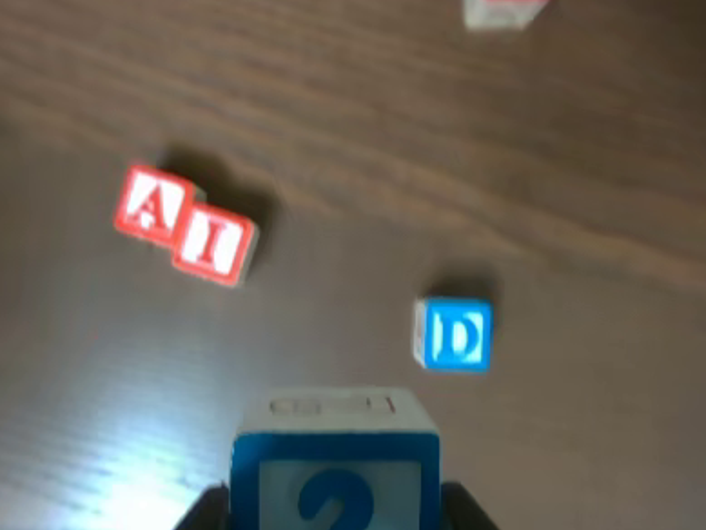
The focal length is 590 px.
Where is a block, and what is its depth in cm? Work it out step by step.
Pixel: (336, 445)
Opposite edges: (231, 508), (440, 508)
Size in the image = 440 - 231 = 209 px
Physical size ~ 2.8 cm
Depth = focal length * physical size / size in the image = 590 * 2.8 / 209 = 7.9 cm
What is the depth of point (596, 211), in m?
0.292
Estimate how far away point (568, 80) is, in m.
0.287
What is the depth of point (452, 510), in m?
0.081
